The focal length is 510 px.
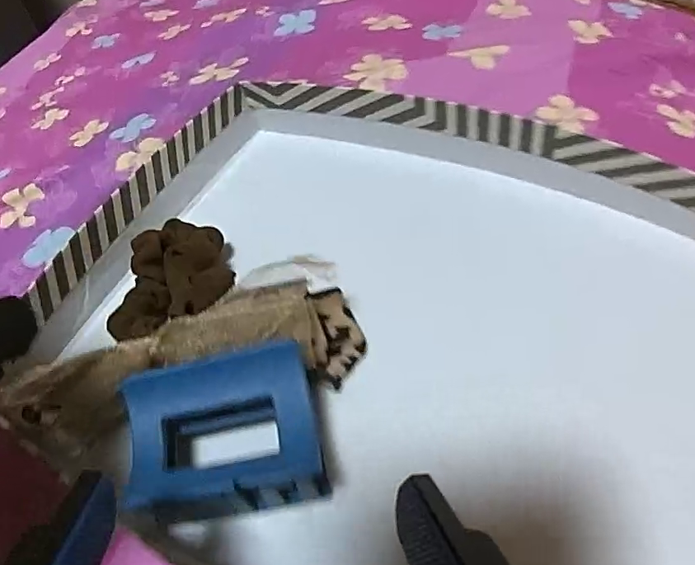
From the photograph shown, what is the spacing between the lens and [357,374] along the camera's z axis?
0.612ft

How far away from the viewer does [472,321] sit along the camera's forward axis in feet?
0.639

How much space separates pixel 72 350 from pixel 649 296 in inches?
10.32

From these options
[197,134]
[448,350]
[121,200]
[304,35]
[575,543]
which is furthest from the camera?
[304,35]

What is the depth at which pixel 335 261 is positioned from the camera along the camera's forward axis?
224 mm

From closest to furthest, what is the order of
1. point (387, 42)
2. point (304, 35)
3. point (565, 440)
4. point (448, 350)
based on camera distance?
point (565, 440) → point (448, 350) → point (387, 42) → point (304, 35)

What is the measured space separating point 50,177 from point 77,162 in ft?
0.076

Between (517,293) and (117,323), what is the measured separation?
165mm

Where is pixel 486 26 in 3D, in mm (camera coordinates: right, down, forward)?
(126, -219, 383)

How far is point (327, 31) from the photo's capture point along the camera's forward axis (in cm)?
41.4

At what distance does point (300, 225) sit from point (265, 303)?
8.4cm

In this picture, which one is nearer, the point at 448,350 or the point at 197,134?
the point at 448,350

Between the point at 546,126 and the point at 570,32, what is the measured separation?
218 mm

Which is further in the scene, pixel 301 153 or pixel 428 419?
pixel 301 153

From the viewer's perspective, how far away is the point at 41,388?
155 millimetres

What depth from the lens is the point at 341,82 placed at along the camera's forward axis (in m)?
0.341

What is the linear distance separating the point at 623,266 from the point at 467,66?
0.590ft

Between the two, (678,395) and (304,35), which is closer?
(678,395)

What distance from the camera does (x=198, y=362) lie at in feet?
0.521

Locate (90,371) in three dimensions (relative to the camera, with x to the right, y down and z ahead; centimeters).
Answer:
(-9.1, 3.1, 16.1)

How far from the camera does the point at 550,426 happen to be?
0.535ft

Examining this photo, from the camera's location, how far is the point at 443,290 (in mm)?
206

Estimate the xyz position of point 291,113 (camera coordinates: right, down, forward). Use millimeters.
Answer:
(-30, -100, 284)
